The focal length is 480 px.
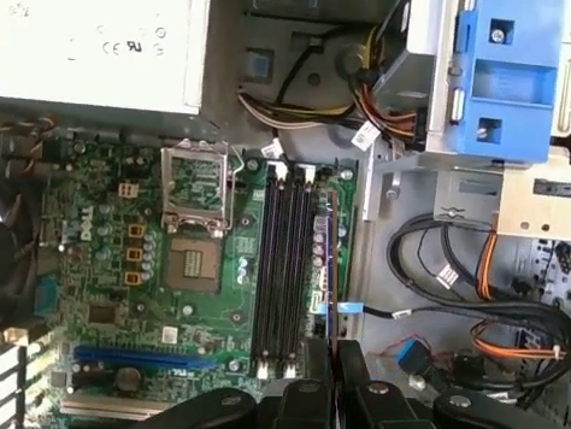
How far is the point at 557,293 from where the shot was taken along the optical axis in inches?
13.25

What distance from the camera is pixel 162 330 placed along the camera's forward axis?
0.375 metres

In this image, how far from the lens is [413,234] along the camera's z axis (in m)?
0.382

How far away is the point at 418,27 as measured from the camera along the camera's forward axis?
0.711 feet

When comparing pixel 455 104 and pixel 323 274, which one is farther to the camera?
pixel 323 274

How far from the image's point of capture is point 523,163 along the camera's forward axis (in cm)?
21.5

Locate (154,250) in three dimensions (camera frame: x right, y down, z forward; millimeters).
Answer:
(-101, 28, 370)

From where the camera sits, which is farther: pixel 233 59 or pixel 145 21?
pixel 233 59

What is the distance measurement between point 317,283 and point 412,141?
0.127 m

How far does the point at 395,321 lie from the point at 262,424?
292 millimetres

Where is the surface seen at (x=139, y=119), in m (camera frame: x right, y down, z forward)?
(-0.083, -0.053, 0.272)

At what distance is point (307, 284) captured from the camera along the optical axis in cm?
36.7

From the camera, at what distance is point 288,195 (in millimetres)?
361

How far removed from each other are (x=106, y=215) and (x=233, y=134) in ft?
0.391

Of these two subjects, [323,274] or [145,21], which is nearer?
[145,21]

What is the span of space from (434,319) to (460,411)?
0.289 meters

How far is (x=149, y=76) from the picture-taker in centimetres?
22.2
